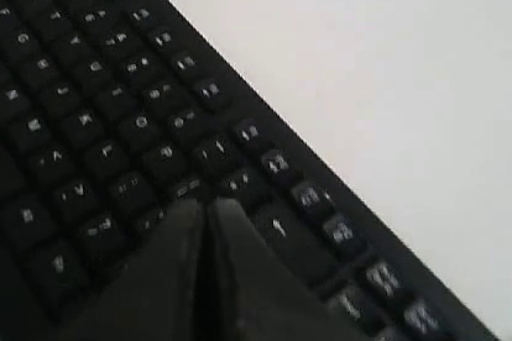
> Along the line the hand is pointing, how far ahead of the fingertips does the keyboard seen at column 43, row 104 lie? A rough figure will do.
Approx. 0.14 metres.
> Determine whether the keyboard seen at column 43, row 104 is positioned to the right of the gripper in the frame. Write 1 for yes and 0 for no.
0
